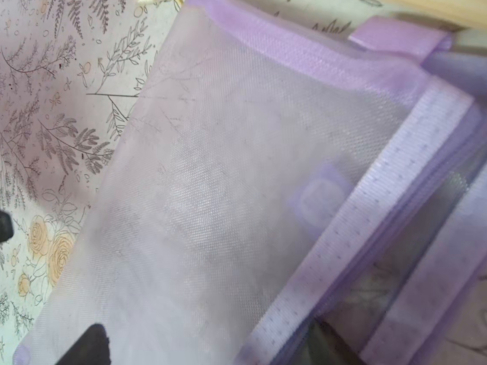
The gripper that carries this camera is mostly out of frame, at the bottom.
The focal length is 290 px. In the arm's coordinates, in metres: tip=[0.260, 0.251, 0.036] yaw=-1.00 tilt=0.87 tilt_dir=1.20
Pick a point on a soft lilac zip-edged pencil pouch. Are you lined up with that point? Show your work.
Soft lilac zip-edged pencil pouch: at (294, 139)
Going straight down, the gripper lands at: (248, 324)
Gap right in the image ≈ 0.024 m
Gap up in the image ≈ 0.065 m
Image right, in the arm's axes = (cos(yaw), sin(yaw)) = (cos(-1.00), sin(-1.00)) = (0.540, -0.841)
Image up, in the arm's axes = (-sin(yaw), cos(yaw)) = (0.841, 0.540)
Move = gap right · image right + gap up · image up = 0.024 · (0.540, -0.841) + 0.065 · (0.841, 0.540) = (0.068, 0.015) m
Goal = tip + move = (0.260, 0.251) + (0.068, 0.015) = (0.328, 0.266) m
Length of the move = √(0.068² + 0.015²) = 0.070 m
Lined up (within 0.02 m)? 0.070 ≥ 0.02, so no
